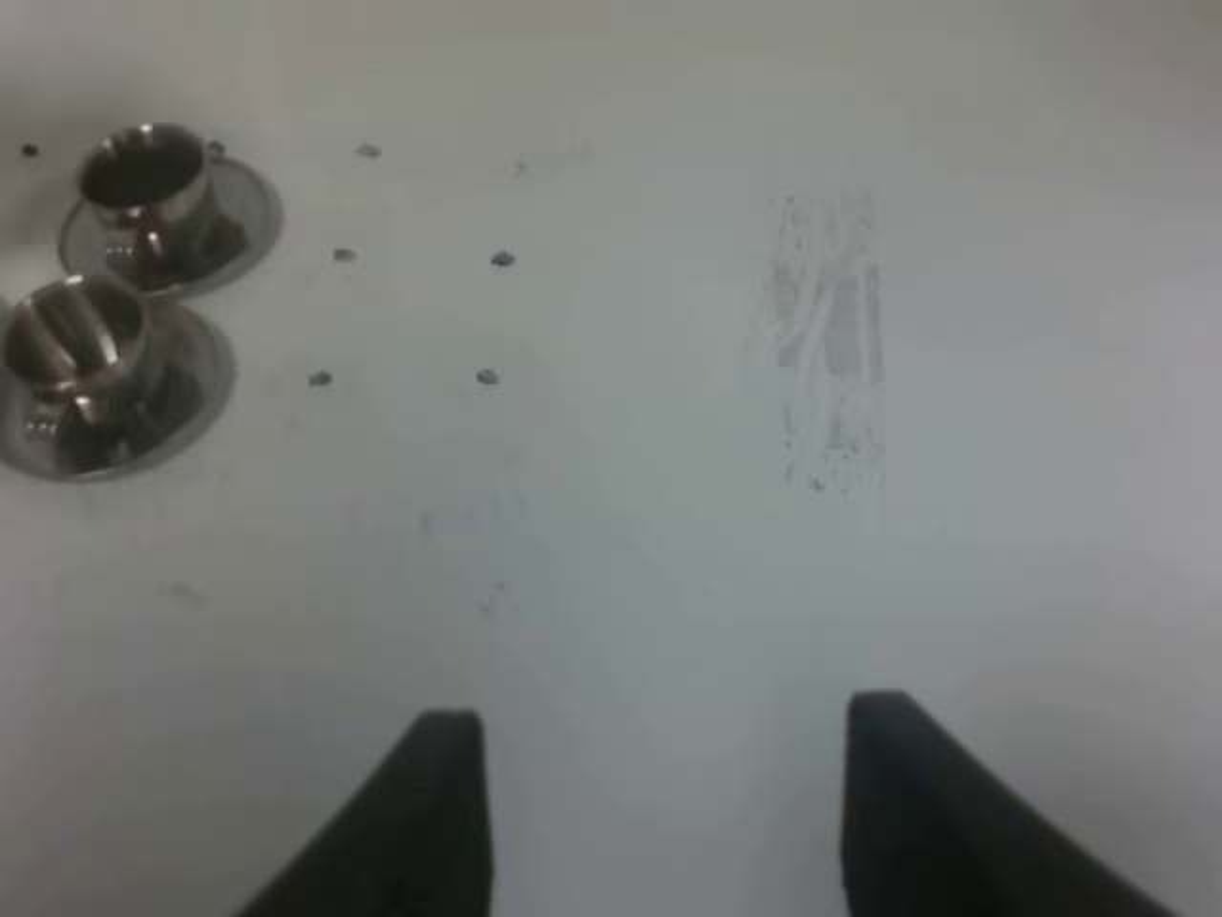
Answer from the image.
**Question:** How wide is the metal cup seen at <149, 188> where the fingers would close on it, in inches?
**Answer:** The span of the metal cup seen at <149, 188> from edge to edge is 1.9 in.

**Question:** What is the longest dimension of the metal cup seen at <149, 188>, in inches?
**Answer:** In the real world, the longest dimension of the metal cup seen at <149, 188> is about 2.9 in.

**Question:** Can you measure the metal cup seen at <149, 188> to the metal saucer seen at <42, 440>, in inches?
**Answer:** The metal cup seen at <149, 188> and the metal saucer seen at <42, 440> are 5.2 in apart.

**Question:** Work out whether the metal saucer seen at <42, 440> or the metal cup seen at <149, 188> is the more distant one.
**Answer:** When the metal saucer seen at <42, 440> and the metal cup seen at <149, 188> are compared by camera distance, the farther is the metal cup.

